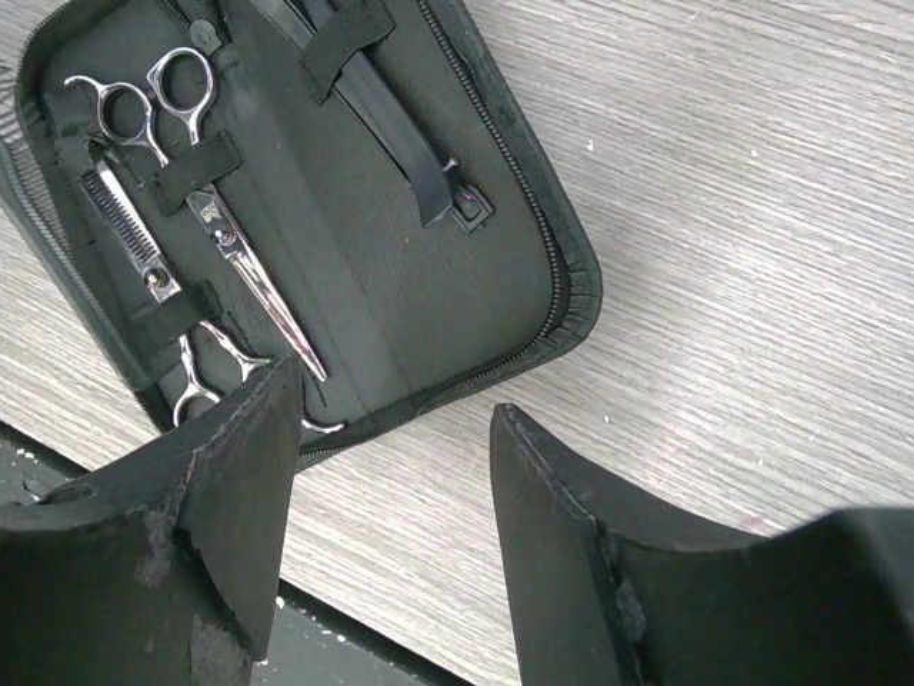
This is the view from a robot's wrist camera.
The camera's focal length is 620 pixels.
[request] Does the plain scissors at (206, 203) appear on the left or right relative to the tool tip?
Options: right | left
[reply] left
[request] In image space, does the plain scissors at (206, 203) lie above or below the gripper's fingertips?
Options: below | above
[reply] above
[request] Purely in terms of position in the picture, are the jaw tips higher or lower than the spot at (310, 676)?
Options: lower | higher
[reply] higher
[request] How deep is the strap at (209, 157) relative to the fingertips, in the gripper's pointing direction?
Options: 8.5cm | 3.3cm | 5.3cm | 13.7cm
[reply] 13.7cm
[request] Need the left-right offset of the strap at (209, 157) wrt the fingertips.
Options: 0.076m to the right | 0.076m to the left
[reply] 0.076m to the left
